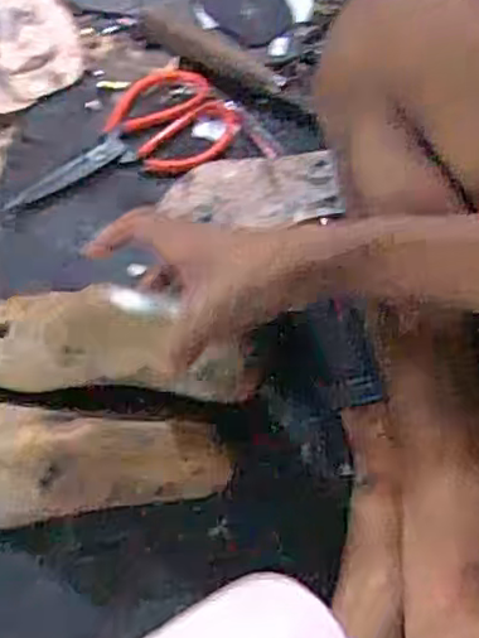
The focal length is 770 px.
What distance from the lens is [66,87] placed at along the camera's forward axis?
696 mm

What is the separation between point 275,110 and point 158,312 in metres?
0.28

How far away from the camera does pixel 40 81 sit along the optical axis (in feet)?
2.27

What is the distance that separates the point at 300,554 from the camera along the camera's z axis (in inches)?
21.97

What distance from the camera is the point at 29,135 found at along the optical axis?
0.69 metres

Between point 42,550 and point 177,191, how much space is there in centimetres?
29.8

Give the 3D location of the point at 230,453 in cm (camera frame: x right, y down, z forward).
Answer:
(-0.7, 8.7, 55.0)

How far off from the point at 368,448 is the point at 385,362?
0.06 meters

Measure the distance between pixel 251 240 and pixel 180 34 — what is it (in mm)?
346

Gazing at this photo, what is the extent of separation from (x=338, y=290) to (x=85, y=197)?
0.29 meters

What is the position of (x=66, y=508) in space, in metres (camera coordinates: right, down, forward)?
(-0.119, 0.125, 0.557)

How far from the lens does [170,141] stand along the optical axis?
68.2cm

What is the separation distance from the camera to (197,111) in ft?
2.27

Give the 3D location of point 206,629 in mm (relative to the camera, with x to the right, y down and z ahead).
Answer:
(-14, 122, 339)

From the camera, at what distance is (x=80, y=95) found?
70.2 cm

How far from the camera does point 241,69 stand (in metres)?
0.72

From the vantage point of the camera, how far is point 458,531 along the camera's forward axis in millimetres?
499
